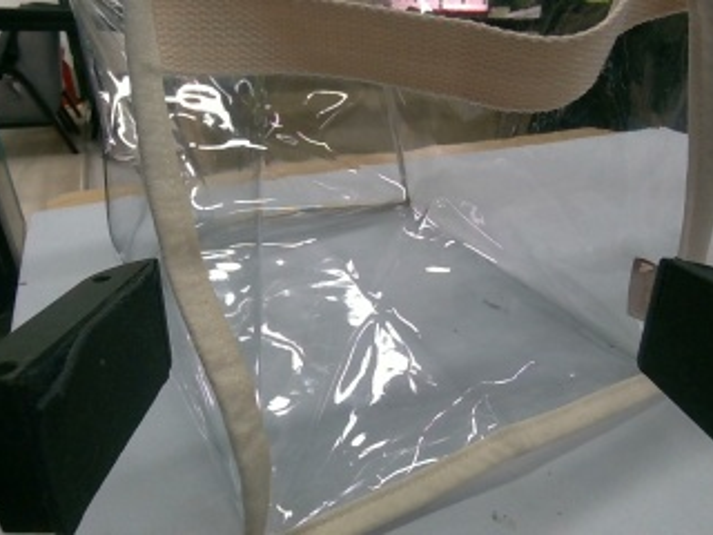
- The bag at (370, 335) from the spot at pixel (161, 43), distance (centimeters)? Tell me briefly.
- approx 17 cm
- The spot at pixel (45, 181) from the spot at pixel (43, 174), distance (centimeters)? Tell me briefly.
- approx 11 cm
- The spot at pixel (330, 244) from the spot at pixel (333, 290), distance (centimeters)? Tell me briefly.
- approx 6 cm
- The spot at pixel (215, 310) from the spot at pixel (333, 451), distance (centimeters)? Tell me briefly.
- approx 8 cm
